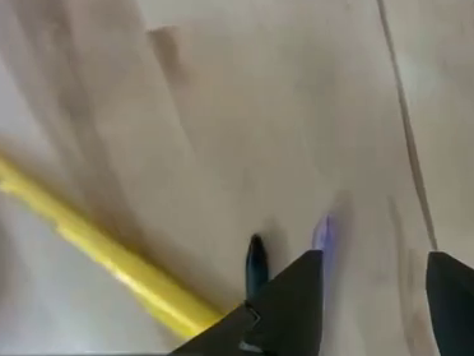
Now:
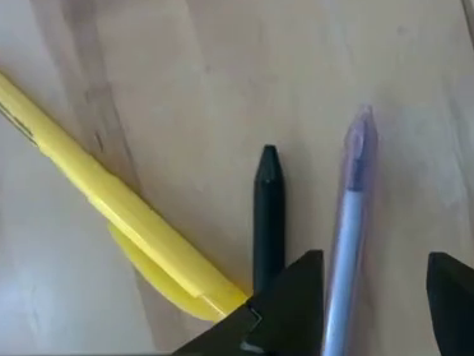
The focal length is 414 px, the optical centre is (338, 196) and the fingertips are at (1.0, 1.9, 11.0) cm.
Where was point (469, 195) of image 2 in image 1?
[399, 271]
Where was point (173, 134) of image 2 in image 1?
[176, 218]
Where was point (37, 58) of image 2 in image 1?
[42, 152]
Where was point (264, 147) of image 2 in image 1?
[252, 236]
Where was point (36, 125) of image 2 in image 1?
[57, 216]
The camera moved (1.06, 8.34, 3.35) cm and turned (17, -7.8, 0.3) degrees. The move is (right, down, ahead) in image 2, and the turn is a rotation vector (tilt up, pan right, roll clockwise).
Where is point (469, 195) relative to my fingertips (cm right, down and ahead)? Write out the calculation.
In image 1: (399, 271)
Lens distortion: small
With the camera's turn undone = (399, 271) rotated by (-17, 7.8, -0.3) degrees = (469, 414)
Parallax in y = 414 - 195 = 219 px
Pixels from centre = 414 - 196 = 218 px
Depth = (focal length * move down - pixels from centre * move ahead) / parallax = (414 * 8.34 - 218 * 3.35) / 219 = (3452.76 - 730.3) / 219 = 2722.46 / 219 = 12.4 cm
Right of the camera = (x - centre x) * depth / focal length = (469 - 338) * 12.4 / 414 = 3.9 cm
Down from the camera = (y - centre y) * depth / focal length = (195 - 196) * 12.4 / 414 = 0.0 cm
Offset = (right, down, depth) - fingertips = (3.9, 0.0, 12.4) - (1.0, 1.9, 11.0) = (2.9, -1.9, 1.4) cm
Would the fingertips close on that exact spot? no
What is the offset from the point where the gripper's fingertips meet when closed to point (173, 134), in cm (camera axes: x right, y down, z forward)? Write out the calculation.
In image 1: (176, 218)
Lens distortion: small
With the camera's turn undone = (176, 218) rotated by (-17, 7.8, -0.3) degrees = (231, 344)
Parallax in y = 344 - 134 = 210 px
Pixels from centre = 344 - 196 = 148 px
Depth = (focal length * move down - pixels from centre * move ahead) / parallax = (414 * 8.34 - 148 * 3.35) / 210 = (3452.76 - 495.8) / 210 = 2956.96 / 210 = 14.1 cm
Right of the camera = (x - centre x) * depth / focal length = (173 - 338) * 14.1 / 414 = -5.6 cm
Down from the camera = (y - centre y) * depth / focal length = (134 - 196) * 14.1 / 414 = -2.1 cm
Offset = (right, down, depth) - fingertips = (-5.6, -2.1, 14.1) - (1.0, 1.9, 11.0) = (-6.6, -4.0, 3.1) cm
Would the fingertips close on that exact spot? no
